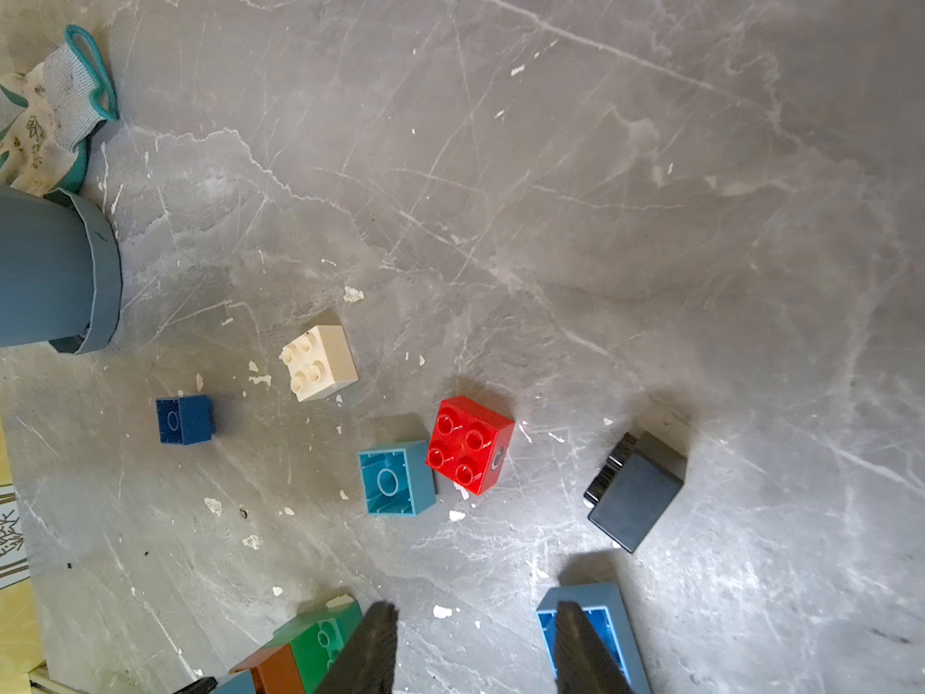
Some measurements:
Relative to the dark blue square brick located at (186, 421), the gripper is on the right.
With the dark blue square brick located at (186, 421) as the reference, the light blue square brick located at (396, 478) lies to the right in the picture.
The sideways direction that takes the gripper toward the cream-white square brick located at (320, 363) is left.
